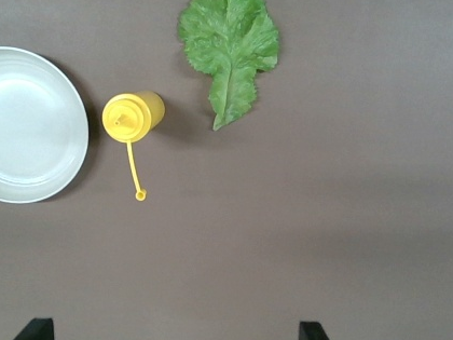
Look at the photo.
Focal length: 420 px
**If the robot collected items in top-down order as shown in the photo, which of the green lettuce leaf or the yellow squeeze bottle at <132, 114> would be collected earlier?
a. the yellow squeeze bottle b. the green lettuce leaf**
b. the green lettuce leaf

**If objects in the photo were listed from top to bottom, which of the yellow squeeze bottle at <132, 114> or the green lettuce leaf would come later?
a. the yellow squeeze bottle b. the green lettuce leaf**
a. the yellow squeeze bottle

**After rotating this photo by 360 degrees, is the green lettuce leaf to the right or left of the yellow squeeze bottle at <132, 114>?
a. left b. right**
b. right

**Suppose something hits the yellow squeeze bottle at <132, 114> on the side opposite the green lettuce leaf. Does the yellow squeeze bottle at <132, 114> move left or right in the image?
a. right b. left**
a. right

